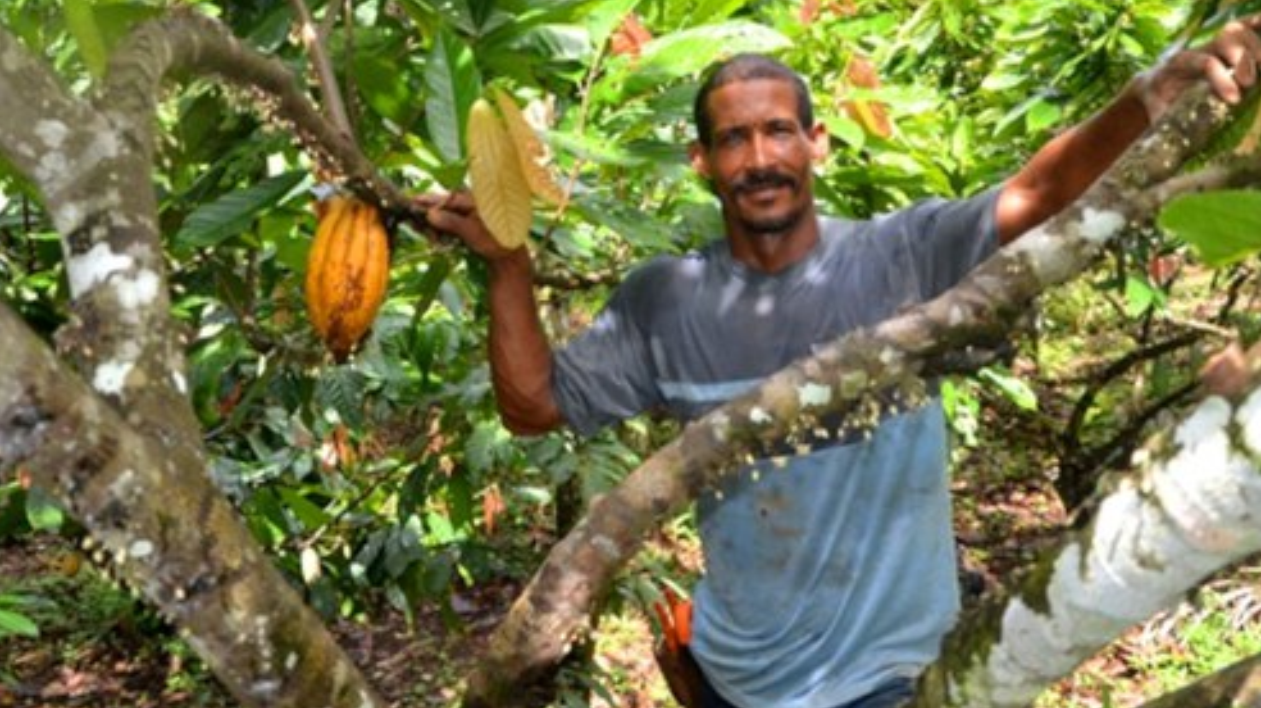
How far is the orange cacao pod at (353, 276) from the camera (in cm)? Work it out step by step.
Opposite edges: (357, 197), (336, 358)
Real size ≈ 16.8 cm
Size in pixels = √((357 − 336)² + (358 − 197)²) = 162 px
Focal length ≈ 1360 px
Distance = focal length × real size ÷ size in pixels = 1360 × 16.8 ÷ 162 = 141.0 cm
